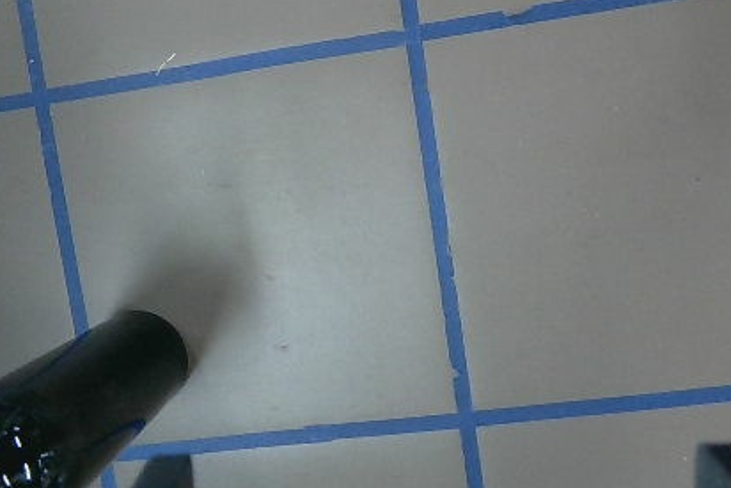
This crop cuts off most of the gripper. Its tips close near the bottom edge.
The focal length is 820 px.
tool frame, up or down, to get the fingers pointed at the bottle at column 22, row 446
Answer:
Down.
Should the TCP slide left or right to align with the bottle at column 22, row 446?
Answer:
Left.
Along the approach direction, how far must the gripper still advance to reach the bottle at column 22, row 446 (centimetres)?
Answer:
20.1 centimetres.
